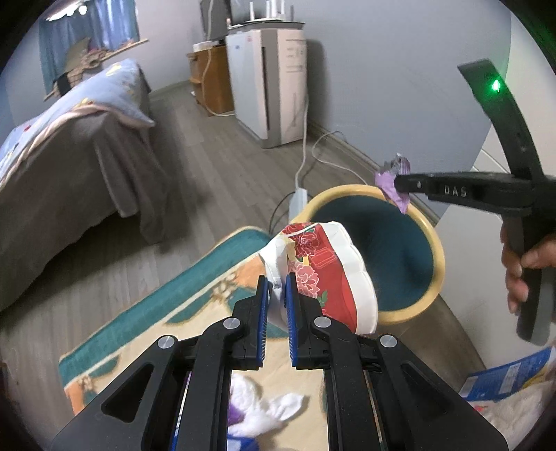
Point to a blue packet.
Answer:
(511,378)

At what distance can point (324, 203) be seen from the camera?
36.8 centimetres

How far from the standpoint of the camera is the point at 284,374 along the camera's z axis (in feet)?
0.73

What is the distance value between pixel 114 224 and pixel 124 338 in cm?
67.6

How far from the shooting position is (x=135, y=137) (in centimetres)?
52.6

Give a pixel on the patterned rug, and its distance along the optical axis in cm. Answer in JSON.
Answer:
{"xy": [195, 298], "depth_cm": 28.5}

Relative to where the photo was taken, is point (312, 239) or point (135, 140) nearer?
point (312, 239)

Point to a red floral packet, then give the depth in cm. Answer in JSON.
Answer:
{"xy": [326, 271], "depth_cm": 14.4}

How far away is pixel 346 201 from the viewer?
0.39m

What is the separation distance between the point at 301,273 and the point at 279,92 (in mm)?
879

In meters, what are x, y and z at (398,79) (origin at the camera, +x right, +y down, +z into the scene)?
(0.377, -0.472, 0.470)

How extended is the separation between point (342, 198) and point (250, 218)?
0.38 meters

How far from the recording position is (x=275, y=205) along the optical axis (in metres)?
0.74

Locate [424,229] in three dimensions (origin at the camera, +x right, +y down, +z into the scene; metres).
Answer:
(0.270, 0.001, 0.330)

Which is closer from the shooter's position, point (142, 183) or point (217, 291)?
point (217, 291)

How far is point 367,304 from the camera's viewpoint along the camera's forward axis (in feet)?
0.42

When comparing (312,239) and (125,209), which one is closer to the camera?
(312,239)

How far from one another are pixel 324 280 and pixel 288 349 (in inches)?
6.27

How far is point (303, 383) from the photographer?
21.4cm

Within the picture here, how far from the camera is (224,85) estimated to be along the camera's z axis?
117.8cm
